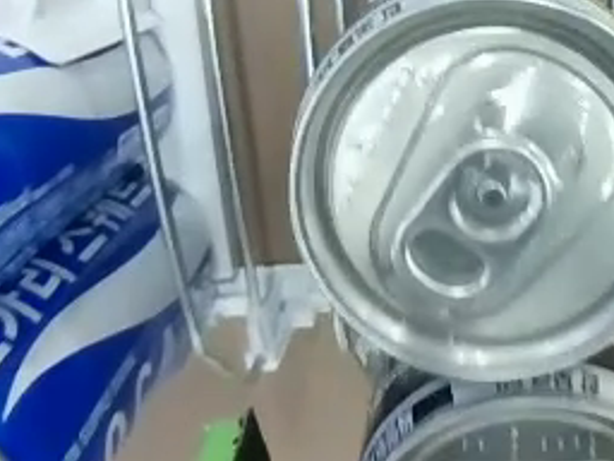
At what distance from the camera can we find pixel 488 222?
0.367ft

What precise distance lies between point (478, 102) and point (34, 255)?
4.98 inches

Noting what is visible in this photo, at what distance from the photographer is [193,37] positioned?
0.834ft

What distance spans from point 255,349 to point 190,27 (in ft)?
0.324

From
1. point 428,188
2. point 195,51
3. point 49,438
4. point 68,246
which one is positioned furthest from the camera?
point 195,51

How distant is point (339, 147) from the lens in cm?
11.4

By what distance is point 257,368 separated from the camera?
0.299m

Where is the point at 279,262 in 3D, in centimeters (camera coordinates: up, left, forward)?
(-1.0, 0.9, 27.9)

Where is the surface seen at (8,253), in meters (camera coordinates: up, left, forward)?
(-0.005, 0.061, 0.170)

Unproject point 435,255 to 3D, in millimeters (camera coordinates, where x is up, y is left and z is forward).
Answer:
(-3, -17, 116)

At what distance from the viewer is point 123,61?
0.741ft

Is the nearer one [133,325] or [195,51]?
[133,325]

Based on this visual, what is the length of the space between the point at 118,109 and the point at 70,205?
3.0 centimetres

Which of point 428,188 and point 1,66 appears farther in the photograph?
point 1,66

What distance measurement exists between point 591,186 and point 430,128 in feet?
0.074

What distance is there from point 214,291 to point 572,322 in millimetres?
180

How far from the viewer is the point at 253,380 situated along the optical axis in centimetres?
30.1

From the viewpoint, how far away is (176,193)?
26.7 centimetres

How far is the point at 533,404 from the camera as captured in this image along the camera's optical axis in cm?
12.0

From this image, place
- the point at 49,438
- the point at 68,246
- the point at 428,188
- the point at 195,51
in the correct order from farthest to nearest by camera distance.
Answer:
the point at 195,51 > the point at 68,246 > the point at 49,438 > the point at 428,188

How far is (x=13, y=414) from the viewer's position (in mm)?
160

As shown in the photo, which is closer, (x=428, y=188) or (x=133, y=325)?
(x=428, y=188)
